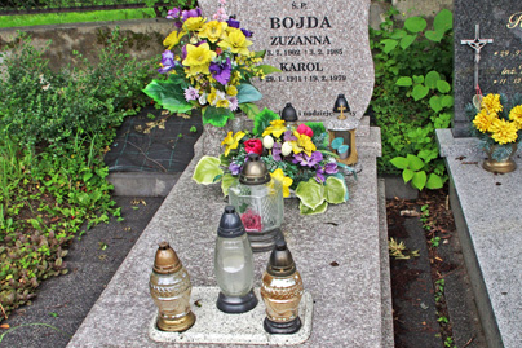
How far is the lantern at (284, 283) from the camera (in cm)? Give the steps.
Endpoints: (281, 233), (281, 334)
Real size ≈ 27.3 cm
Size in the image = 334 - 233 = 101 px
Focal length ≈ 620 px
Distance from the camera = focal length · real size / size in the image = 620 · 27.3 / 101 = 167.6 cm
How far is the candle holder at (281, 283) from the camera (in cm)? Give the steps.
Endpoints: (281, 233), (281, 334)
Real size ≈ 27.3 cm
Size in the image = 334 - 233 = 101 px
Distance from the camera = focal length · real size / size in the image = 620 · 27.3 / 101 = 167.6 cm
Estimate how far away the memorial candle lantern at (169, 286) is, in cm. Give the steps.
Endpoints: (164, 241), (176, 332)
Real size ≈ 25.3 cm
Size in the image = √((176 - 164)² + (332 - 241)²) = 92 px
Distance from the camera = focal length · real size / size in the image = 620 · 25.3 / 92 = 170.5 cm
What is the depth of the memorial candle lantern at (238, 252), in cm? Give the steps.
Endpoints: (230, 205), (236, 313)
Real size ≈ 30.0 cm
Size in the image = √((236 - 230)² + (313 - 205)²) = 108 px
Distance from the camera = focal length · real size / size in the image = 620 · 30.0 / 108 = 172.2 cm
